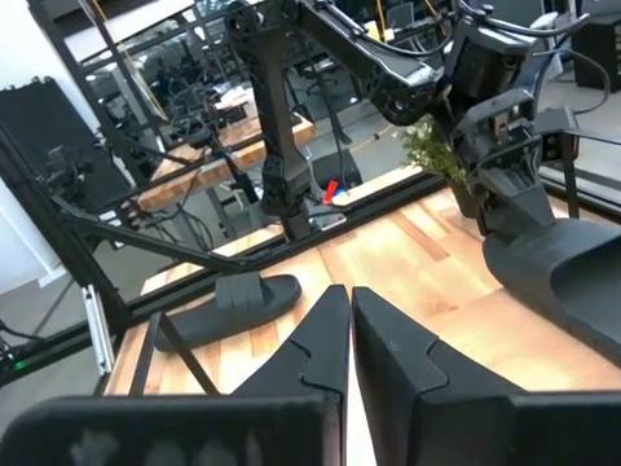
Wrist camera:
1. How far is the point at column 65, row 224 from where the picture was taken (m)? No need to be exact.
0.70 m
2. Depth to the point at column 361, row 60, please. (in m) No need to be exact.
0.50 m
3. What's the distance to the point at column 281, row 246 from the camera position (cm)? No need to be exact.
80 cm
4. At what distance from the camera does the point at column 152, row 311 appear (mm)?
778 mm
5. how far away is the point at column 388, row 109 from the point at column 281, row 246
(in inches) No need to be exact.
15 in
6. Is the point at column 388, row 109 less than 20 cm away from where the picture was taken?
no
